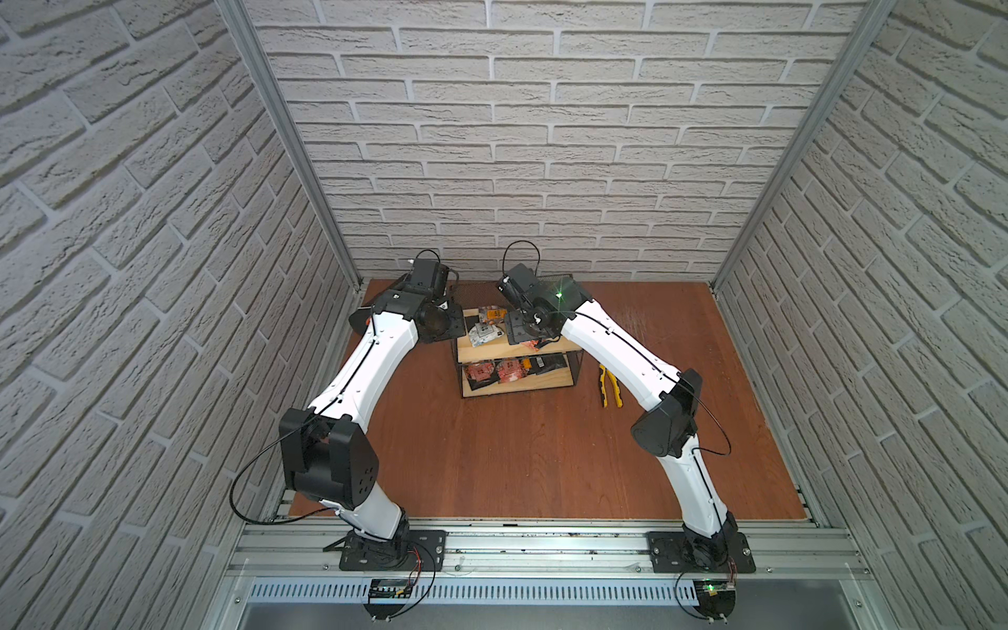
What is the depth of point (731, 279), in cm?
120.4
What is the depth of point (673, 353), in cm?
107.3
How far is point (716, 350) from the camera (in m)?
1.07
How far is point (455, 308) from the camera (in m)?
0.77
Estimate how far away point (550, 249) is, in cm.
117.3
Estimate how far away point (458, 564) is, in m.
0.74
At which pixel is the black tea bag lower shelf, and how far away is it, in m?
(541, 363), 1.009 m
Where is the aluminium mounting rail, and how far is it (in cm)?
(496, 557), 75.6 cm
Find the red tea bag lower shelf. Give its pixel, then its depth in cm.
(478, 371), 99.3 cm
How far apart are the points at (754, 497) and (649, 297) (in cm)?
60.3
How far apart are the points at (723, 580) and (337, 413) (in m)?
0.79
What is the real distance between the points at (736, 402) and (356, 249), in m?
1.15
